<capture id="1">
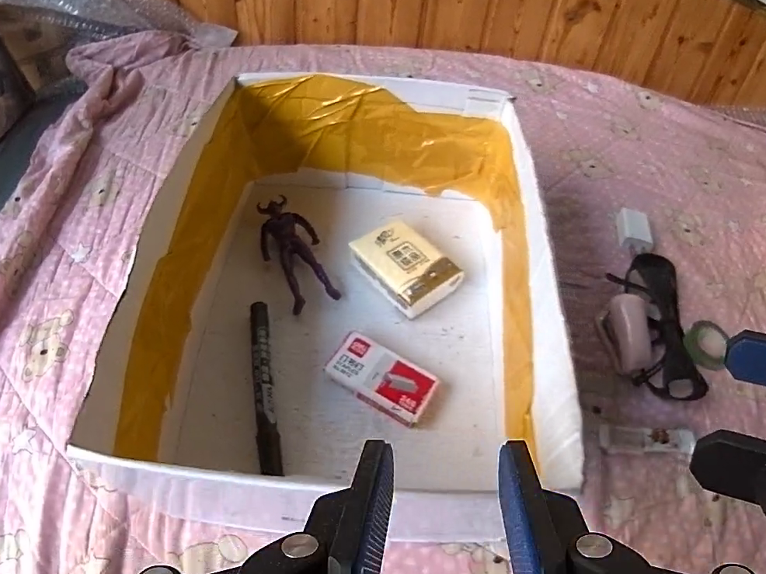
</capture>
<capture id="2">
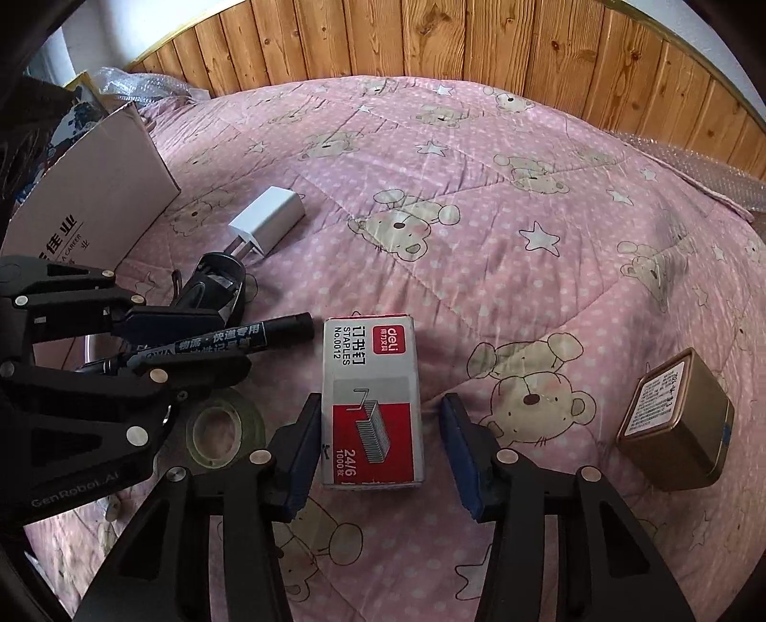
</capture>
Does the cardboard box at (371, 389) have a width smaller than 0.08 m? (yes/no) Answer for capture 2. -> yes
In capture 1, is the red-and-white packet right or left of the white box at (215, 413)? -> right
